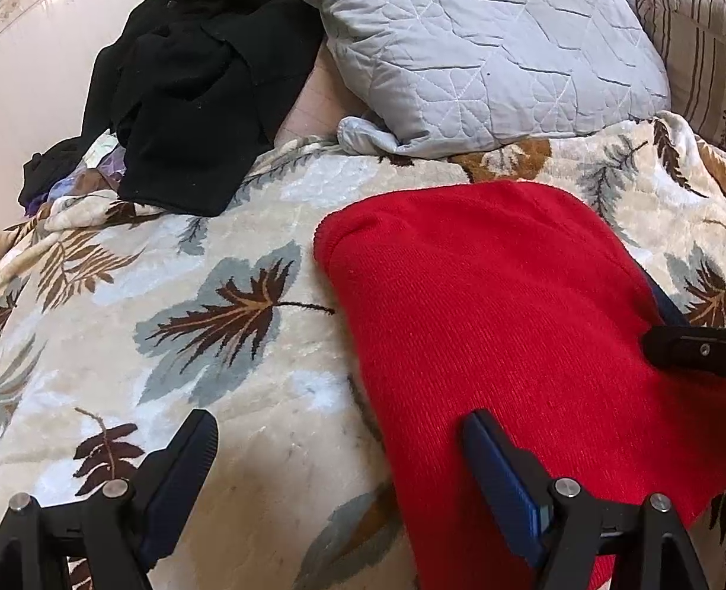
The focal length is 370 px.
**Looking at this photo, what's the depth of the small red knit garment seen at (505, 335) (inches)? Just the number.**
5.4

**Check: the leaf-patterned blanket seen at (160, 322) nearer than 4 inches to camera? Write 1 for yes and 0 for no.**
0

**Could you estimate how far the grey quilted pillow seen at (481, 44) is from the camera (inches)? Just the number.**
12.5

